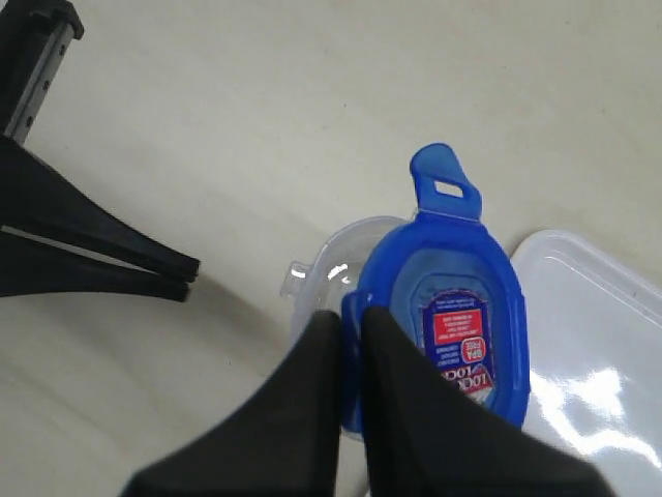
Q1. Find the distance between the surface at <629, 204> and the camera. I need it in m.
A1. It's 0.376 meters away.

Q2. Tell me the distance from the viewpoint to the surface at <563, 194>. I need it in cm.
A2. I'd say 37.5 centimeters.

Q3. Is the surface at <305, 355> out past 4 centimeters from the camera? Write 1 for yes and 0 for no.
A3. 1

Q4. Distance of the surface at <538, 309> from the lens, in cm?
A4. It's 36.3 centimeters away.

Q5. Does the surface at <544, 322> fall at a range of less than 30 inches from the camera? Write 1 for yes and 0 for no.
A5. 1

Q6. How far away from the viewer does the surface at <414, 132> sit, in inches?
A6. Approximately 14.9 inches.

